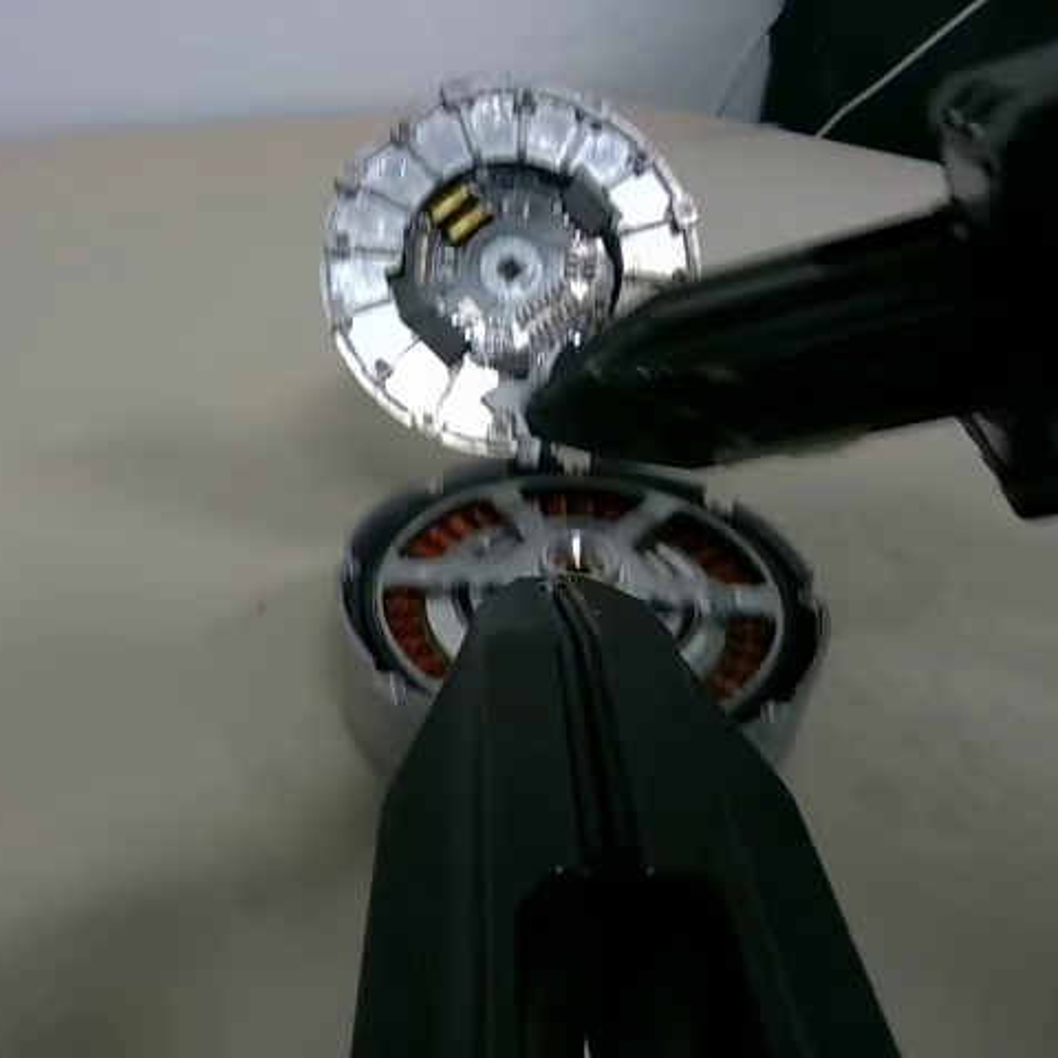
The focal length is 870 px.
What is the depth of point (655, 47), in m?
0.84
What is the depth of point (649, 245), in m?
0.20
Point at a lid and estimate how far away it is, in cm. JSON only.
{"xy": [514, 219], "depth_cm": 20.1}
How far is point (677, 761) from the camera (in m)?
0.07
